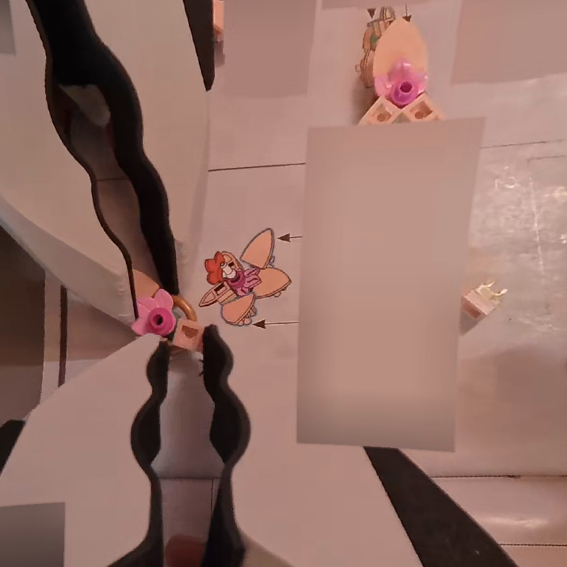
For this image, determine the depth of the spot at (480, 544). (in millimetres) 71 millimetres.
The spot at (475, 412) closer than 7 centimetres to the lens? No.
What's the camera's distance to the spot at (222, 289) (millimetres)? 161 millimetres.
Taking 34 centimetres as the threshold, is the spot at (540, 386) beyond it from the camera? No.
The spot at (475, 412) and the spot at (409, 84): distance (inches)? 3.9 inches.
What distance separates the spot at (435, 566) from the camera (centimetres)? 6.6 centimetres.
